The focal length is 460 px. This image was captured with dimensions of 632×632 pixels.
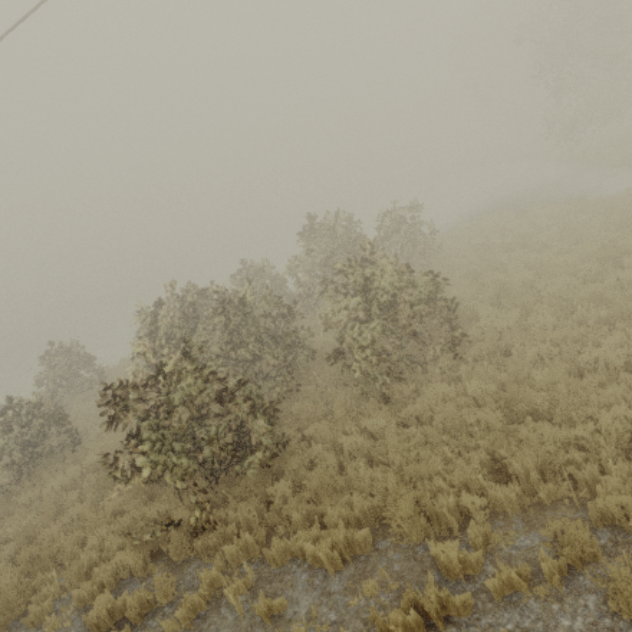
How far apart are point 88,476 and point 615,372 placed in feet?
38.3

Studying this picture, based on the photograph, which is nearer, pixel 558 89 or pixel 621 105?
pixel 558 89

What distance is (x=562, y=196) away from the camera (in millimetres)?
22545

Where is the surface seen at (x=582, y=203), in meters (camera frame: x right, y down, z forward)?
(9.63, -4.23, 17.70)

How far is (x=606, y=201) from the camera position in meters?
16.4

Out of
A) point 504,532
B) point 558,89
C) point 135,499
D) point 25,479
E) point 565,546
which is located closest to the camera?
point 565,546

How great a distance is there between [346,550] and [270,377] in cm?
552

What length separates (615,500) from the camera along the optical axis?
5.30m

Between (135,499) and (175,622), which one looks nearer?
(175,622)

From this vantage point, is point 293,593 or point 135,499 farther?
point 135,499

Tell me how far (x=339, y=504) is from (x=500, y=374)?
3943 millimetres

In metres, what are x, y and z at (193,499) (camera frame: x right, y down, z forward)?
(-2.13, 3.08, 7.90)

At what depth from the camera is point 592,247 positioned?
42.0ft

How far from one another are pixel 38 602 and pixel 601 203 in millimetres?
18236

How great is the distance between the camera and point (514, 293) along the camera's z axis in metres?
11.9

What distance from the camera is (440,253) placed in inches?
730

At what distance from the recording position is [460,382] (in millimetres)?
8943

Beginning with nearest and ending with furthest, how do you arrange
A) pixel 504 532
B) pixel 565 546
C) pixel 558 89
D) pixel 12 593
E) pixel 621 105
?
pixel 565 546 → pixel 504 532 → pixel 12 593 → pixel 558 89 → pixel 621 105

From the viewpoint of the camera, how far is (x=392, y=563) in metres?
6.11
